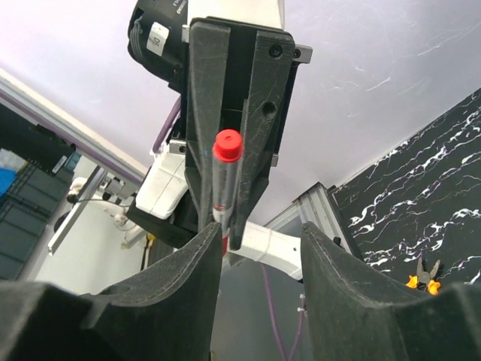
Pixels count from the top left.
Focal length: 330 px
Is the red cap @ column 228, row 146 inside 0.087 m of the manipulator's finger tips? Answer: Yes
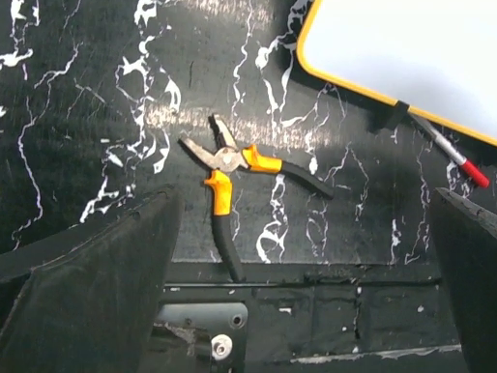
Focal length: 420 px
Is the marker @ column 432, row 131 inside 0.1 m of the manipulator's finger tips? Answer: No
